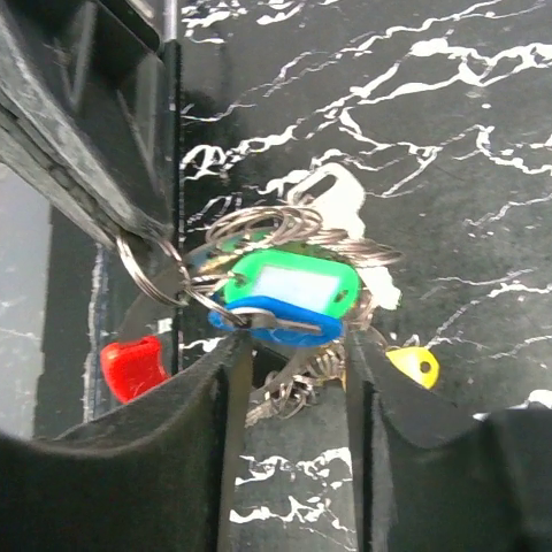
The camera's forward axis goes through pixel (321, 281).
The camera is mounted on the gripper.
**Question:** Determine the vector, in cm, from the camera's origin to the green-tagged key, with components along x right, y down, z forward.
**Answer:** (-0.4, 0.0, 13.7)

